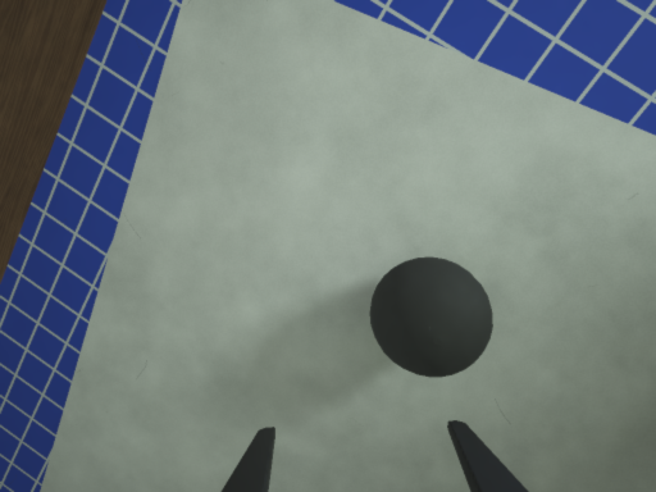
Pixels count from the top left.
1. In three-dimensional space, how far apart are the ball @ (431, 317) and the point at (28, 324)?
0.283 m
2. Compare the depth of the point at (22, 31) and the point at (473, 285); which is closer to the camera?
the point at (473, 285)
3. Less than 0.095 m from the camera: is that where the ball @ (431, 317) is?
no
